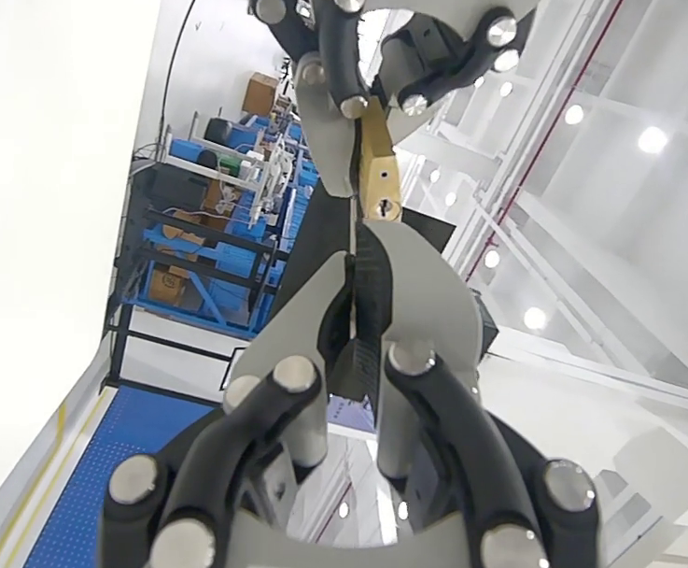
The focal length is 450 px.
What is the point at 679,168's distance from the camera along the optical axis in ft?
14.464

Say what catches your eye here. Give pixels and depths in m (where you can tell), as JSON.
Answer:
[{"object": "key", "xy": [354, 232]}, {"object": "padlock", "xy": [379, 177], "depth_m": 0.144}]

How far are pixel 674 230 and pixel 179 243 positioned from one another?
4680 millimetres

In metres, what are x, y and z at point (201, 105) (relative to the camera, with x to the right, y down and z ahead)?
(-1.136, -1.464, 3.557)

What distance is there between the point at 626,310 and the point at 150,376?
4.596m

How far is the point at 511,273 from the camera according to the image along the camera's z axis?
5.954 meters

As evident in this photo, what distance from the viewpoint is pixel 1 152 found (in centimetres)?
27.0

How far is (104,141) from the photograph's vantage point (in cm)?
41.1

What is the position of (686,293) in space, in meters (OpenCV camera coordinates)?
(3.353, 0.100, 4.270)

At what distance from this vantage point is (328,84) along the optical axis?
0.414 ft

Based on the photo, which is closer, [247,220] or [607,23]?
[247,220]

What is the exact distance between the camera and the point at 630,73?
496.3cm

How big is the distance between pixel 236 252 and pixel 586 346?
3.995 m

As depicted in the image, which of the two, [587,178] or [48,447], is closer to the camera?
[48,447]

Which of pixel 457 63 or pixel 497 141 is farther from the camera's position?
pixel 497 141

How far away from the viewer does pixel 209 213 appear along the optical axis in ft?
9.691

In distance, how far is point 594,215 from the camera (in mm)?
5274

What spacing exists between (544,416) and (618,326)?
1.778m
